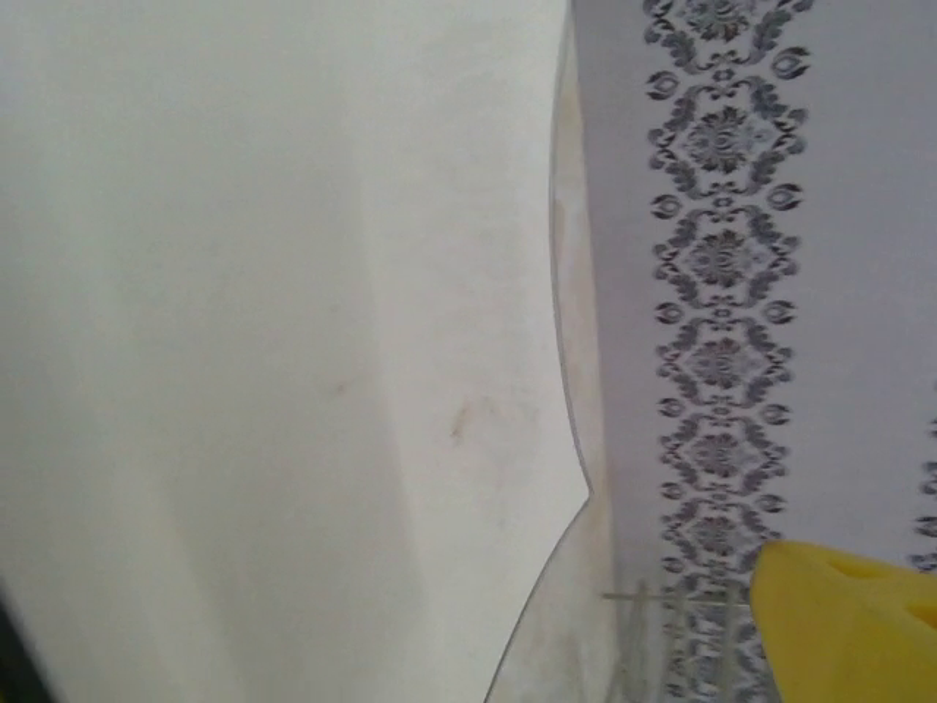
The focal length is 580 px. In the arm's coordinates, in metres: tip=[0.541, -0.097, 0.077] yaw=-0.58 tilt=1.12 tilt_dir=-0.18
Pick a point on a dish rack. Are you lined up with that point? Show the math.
Dish rack: pixel (659, 667)
Going straight down, the gripper lands at: (221, 506)
Gap right in the picture: about 0.347 m
Gap up in the picture: about -0.228 m
Picture right, in the arm's axes = (cos(yaw), sin(yaw)) = (cos(-0.58), sin(-0.58)) = (0.836, -0.548)
Picture up, in the arm's axes = (-sin(yaw), cos(yaw)) = (0.548, 0.836)
Move = gap right * picture right + gap up * picture up = 0.347 * (0.836, -0.548) + (-0.228) * (0.548, 0.836) = (0.165, -0.381) m
Target = tip + move = (0.541, -0.097) + (0.165, -0.381) = (0.706, -0.478) m
Length of the move = sqrt(0.165^2 + (-0.381)^2) = 0.415 m
Lined up (within 0.02 m)? 0.415 >= 0.02, so no
